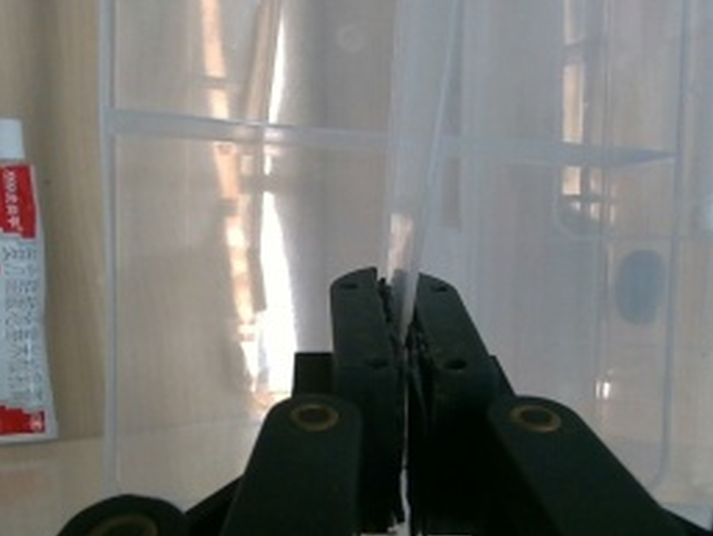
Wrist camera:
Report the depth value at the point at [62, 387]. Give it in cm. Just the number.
23.8
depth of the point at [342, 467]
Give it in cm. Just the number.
6.4
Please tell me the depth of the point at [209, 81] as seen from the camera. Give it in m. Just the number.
0.262
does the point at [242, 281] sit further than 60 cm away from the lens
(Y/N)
N
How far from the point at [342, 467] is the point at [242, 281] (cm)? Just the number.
21.6
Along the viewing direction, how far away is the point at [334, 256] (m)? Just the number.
0.285
